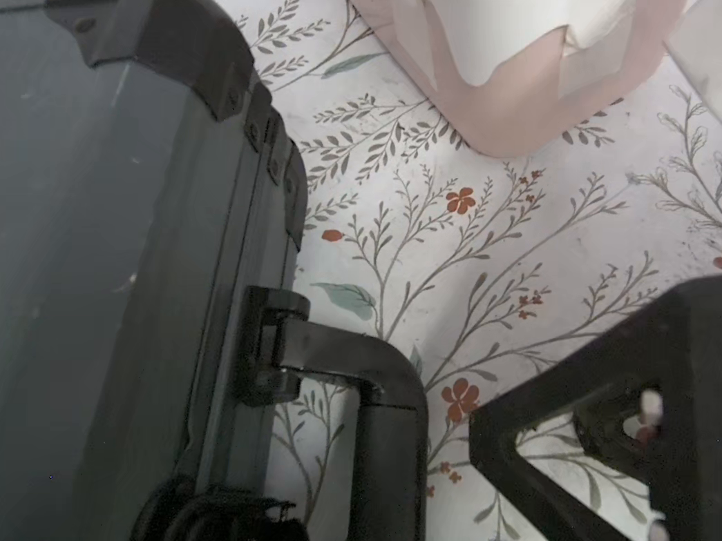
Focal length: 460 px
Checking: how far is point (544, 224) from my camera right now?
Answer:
193 mm
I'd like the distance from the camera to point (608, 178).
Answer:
195 mm
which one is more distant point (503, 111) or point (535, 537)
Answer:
point (503, 111)
